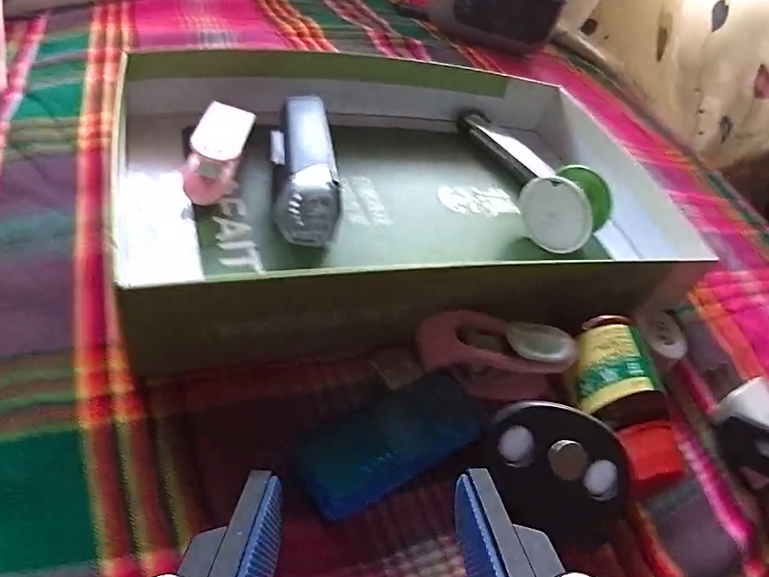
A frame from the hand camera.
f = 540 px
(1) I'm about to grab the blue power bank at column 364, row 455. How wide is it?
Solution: Around 21 mm.
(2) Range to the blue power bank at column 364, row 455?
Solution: Around 132 mm.
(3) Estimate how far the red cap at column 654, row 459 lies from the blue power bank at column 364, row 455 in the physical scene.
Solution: Around 86 mm.
